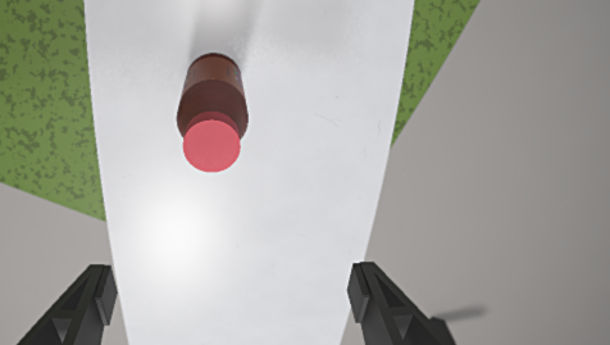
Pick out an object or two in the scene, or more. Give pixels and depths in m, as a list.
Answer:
- bottle (213, 113): 0.225 m

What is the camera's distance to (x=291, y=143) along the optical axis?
1.222 feet

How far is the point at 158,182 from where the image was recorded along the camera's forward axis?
0.367 m

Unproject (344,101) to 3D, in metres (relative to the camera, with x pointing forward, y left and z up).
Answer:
(0.363, -0.033, 0.058)

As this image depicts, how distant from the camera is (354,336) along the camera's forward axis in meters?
1.836

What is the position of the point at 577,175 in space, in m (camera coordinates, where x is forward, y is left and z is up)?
(1.626, -1.153, 0.015)

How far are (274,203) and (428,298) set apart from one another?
62.61 inches

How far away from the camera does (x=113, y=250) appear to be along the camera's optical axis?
392 mm

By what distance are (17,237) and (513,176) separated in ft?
6.076

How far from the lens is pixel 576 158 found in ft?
5.196

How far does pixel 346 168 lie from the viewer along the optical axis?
1.291ft

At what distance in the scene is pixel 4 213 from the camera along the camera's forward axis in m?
1.272

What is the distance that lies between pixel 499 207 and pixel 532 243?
32.4 cm

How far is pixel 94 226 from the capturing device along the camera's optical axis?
4.472 ft
